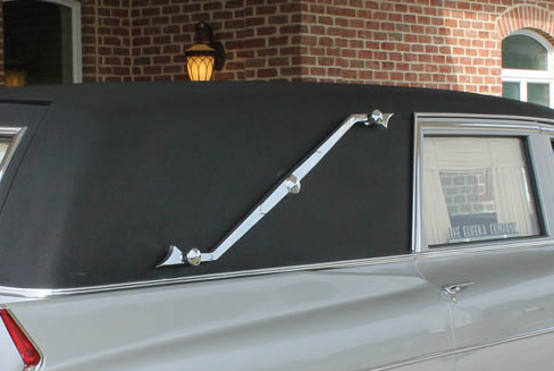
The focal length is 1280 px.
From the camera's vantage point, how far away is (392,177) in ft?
17.3

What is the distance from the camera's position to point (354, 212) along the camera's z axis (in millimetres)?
5082

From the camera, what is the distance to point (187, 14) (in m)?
11.2

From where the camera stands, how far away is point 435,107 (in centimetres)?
556

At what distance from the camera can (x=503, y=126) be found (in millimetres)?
5901

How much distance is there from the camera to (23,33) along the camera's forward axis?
10967mm

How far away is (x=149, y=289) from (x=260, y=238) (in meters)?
0.62

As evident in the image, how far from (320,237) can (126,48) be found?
6.98 metres

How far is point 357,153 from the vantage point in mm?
5160

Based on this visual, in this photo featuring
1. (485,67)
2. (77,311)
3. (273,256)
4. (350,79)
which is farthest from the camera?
(485,67)

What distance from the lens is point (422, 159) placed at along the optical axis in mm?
5426

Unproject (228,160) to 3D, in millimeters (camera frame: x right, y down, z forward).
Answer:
(-178, -92, 4730)

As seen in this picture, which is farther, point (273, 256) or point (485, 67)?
point (485, 67)

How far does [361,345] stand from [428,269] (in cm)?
70

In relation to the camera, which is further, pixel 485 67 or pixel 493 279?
pixel 485 67

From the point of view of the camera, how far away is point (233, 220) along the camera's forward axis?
467cm

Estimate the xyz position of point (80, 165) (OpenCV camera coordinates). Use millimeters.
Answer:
(-662, -69, 4294)

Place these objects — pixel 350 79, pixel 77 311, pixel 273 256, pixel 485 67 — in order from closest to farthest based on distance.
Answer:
1. pixel 77 311
2. pixel 273 256
3. pixel 350 79
4. pixel 485 67

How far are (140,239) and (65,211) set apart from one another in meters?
0.30

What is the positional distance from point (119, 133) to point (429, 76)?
26.1ft

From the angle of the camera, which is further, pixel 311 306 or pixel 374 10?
pixel 374 10

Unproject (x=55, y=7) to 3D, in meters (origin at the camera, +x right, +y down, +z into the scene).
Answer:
(-1.95, -1.56, 11.25)

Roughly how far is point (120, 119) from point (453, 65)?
833 cm
